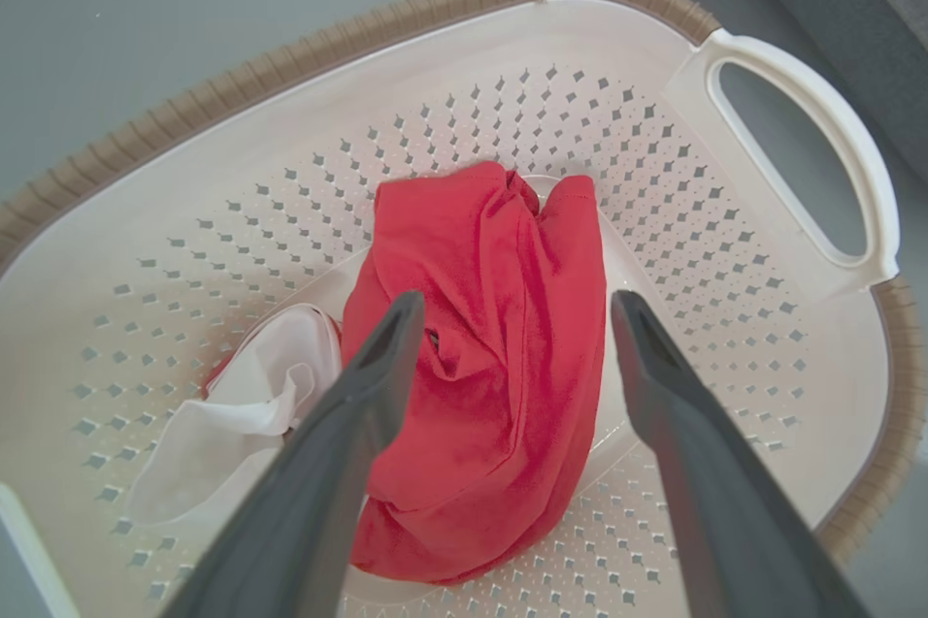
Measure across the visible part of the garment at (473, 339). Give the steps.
Physical size ≈ 21.1 cm
Opposite edges: (454, 582), (487, 162)
Size in pixels = sqrt((487 - 454)^2 + (582 - 162)^2) = 421 px
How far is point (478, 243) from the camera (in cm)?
22.6
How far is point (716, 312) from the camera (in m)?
0.25
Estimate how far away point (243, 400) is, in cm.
21.7
